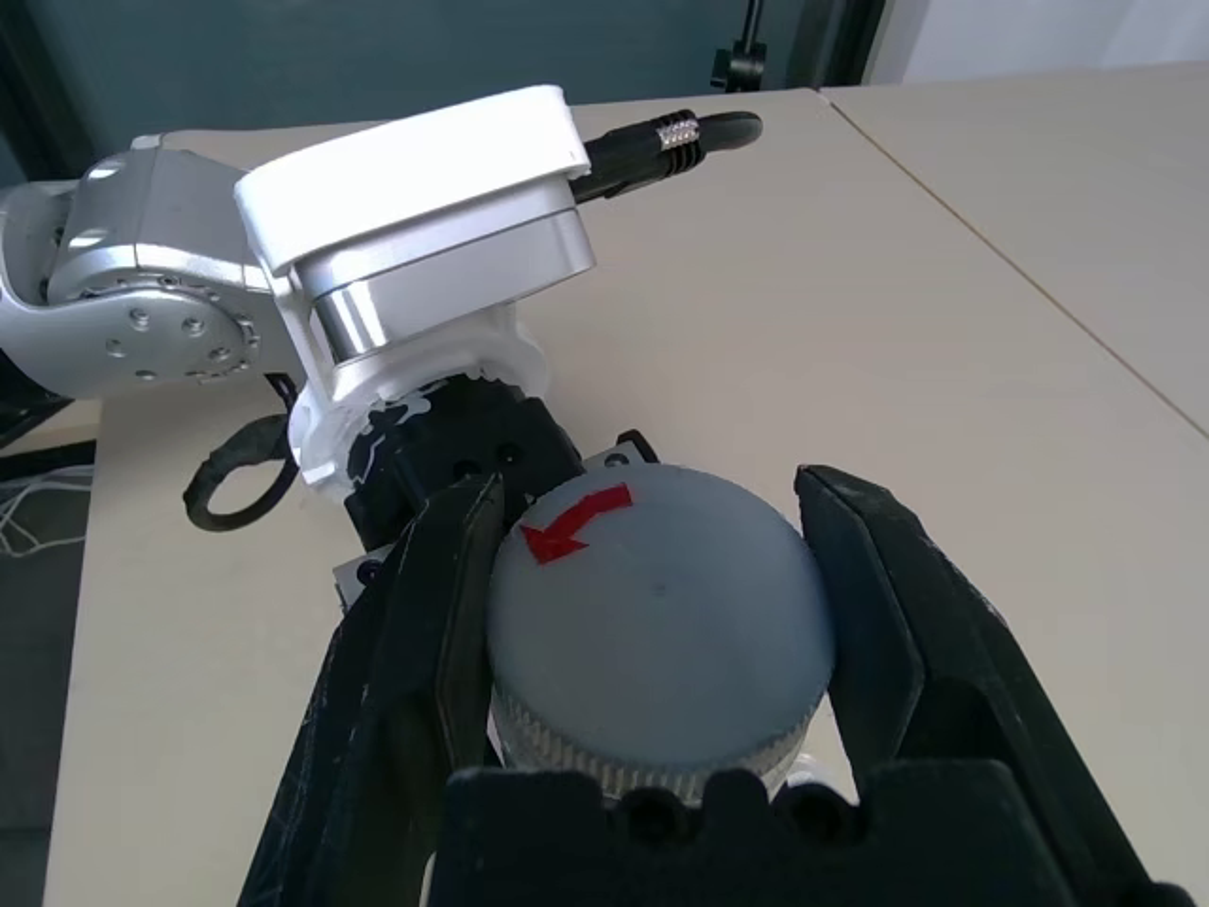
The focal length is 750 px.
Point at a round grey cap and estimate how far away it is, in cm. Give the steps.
Pixel: (662, 643)
Opposite edges: (488, 633), (830, 633)
Size in pixels = 830 - 488 = 342 px
True size: about 4.7 cm
Distance = focal length * true size / size in pixels = 750 * 4.7 / 342 = 10.3 cm
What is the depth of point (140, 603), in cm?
32.1
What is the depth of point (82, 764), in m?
0.27
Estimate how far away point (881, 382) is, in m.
0.43
